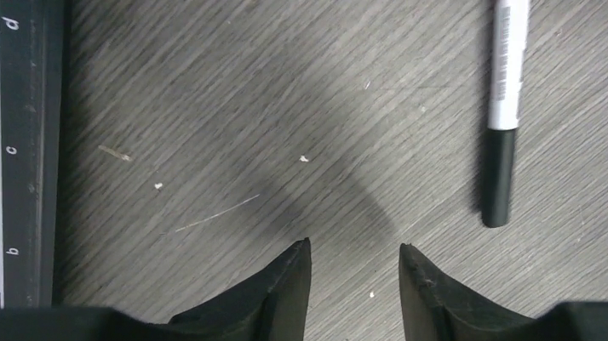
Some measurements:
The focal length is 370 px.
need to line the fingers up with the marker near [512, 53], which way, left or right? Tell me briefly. right
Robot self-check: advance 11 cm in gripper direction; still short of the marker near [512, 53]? no
